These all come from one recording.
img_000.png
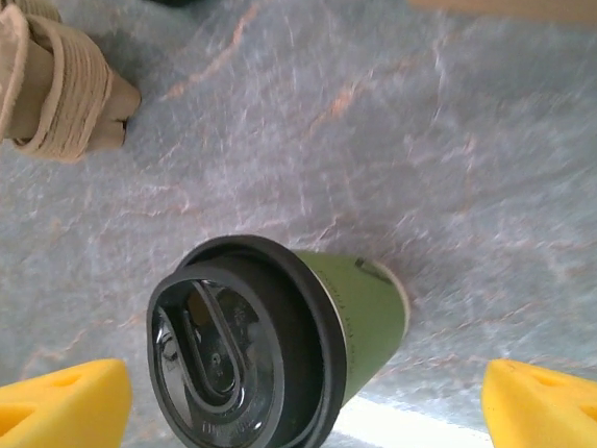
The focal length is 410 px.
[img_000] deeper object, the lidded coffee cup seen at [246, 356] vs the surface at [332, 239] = surface at [332, 239]
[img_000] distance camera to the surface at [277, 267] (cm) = 14.5
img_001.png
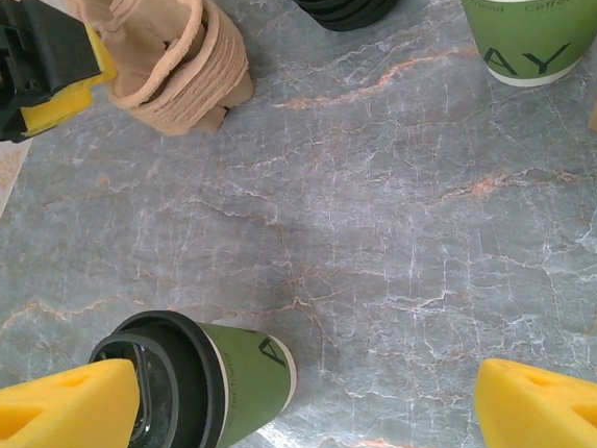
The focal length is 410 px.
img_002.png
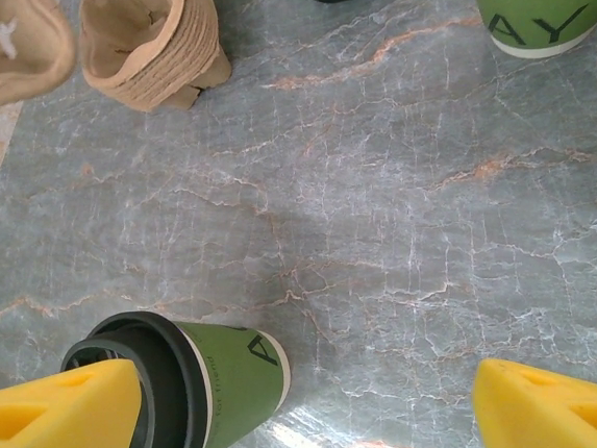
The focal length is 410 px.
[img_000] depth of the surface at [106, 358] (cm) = 41.5
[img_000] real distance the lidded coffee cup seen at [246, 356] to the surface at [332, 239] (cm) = 13.2
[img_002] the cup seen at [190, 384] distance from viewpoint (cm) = 17.9
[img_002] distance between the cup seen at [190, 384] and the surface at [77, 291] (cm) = 27.4
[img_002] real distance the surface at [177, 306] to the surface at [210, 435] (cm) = 16.0
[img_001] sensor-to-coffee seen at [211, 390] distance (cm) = 19.4
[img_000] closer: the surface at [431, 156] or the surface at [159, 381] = surface at [159, 381]
